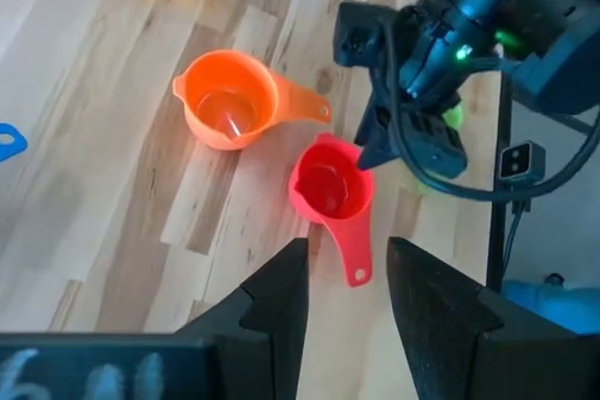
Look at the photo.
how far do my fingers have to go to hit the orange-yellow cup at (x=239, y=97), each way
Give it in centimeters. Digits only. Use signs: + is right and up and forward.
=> (-9.2, +0.9, +31.1)
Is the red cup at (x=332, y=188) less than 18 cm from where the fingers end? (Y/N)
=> N
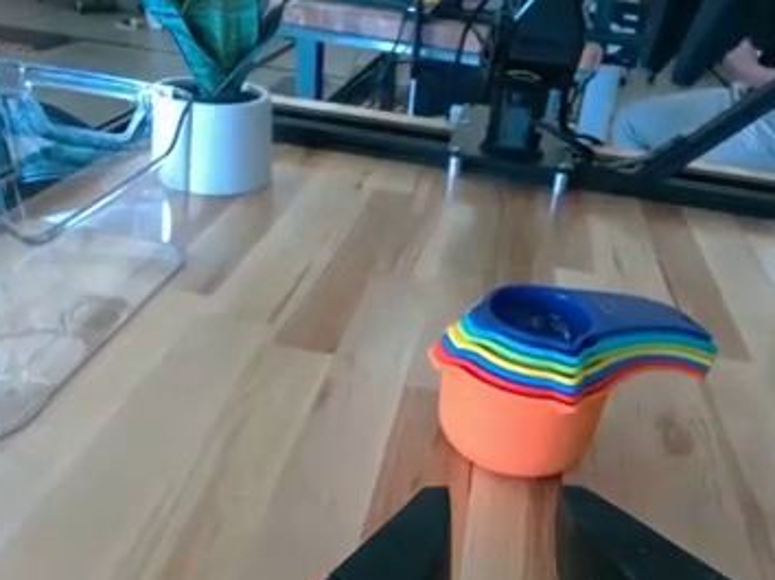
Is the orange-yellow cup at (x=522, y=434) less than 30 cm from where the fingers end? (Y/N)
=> Y
